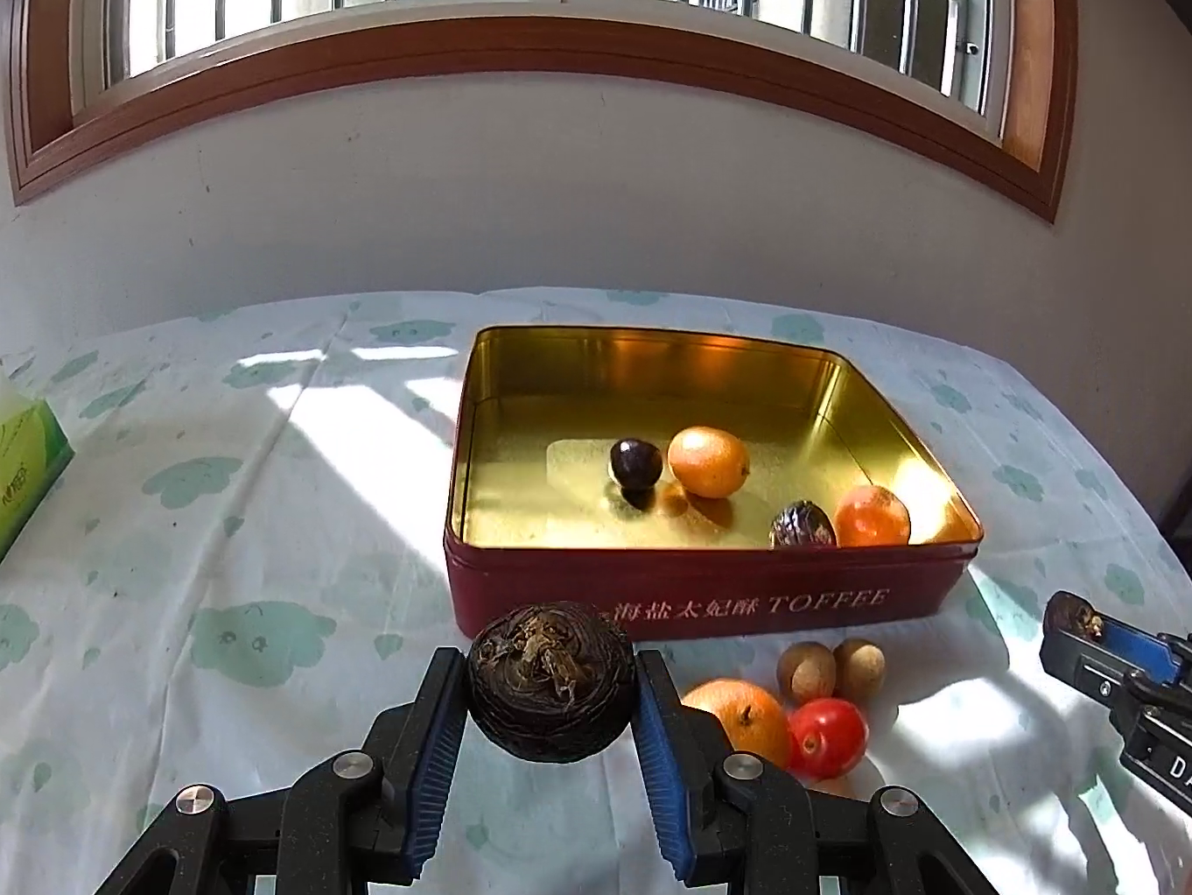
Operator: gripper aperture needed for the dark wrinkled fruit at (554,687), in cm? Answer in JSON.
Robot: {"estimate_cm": 3.4}
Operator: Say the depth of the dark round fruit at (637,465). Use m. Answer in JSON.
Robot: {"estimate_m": 0.256}
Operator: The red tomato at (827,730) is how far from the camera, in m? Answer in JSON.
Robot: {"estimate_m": 0.150}
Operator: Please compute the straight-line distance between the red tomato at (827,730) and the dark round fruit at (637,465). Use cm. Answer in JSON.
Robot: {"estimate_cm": 15.1}
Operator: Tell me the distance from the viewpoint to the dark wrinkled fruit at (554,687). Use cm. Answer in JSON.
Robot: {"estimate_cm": 10.2}
